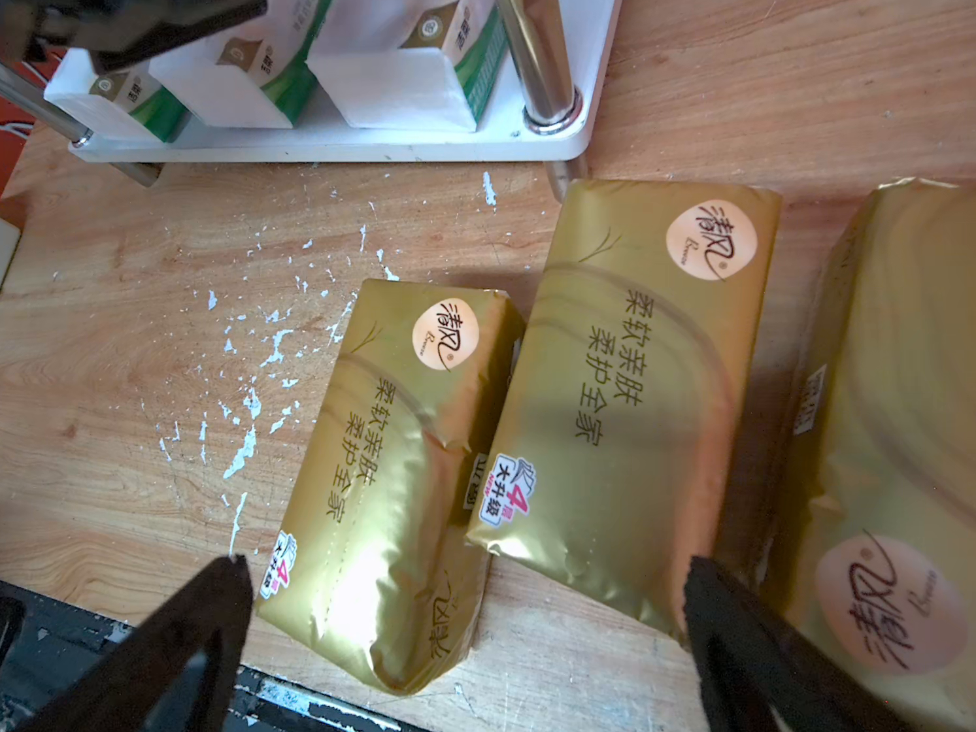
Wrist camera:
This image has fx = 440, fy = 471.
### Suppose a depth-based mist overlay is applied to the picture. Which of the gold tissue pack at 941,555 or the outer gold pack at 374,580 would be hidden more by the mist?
the outer gold pack

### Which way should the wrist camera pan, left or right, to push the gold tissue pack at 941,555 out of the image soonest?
left

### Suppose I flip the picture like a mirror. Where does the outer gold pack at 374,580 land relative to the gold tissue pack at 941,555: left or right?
right

